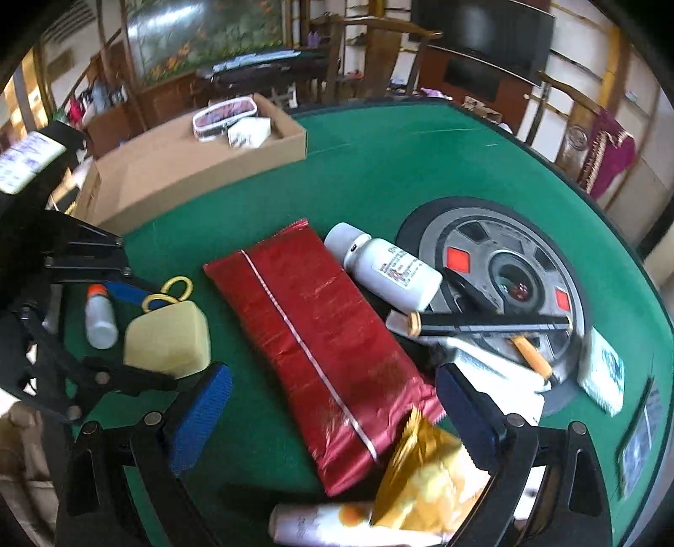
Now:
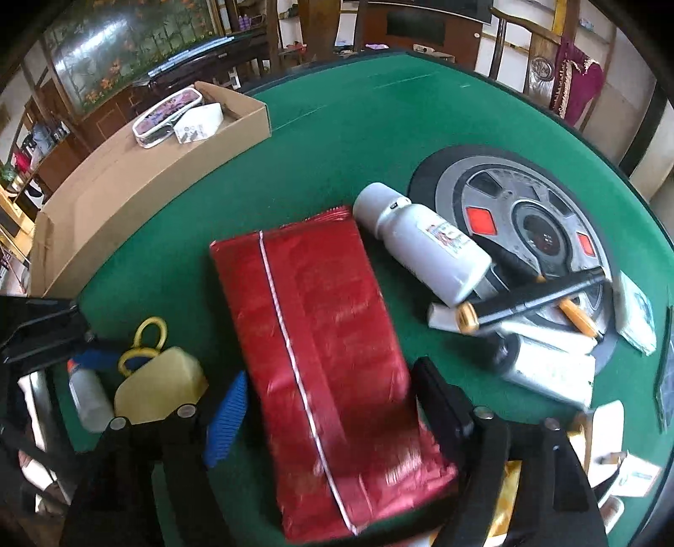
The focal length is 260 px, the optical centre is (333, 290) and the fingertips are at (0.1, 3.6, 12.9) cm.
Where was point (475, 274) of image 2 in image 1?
[427, 293]
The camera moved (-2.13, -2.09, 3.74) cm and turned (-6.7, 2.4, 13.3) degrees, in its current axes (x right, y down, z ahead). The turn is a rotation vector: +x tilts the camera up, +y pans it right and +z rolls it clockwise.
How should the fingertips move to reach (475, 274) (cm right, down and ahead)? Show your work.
Match in image 1: (427, 293)
Lens distortion: too large to triangulate
Depth by eye ≈ 11.0 cm
Right of the camera ≈ 6.8 cm
Down from the camera ≈ -0.8 cm
Offset = (right, down, depth) − fingertips = (6.8, -0.8, 11.0) − (0.1, 3.6, 12.9) = (6.7, -4.4, -1.9) cm
Would closing now pinch that exact spot? no
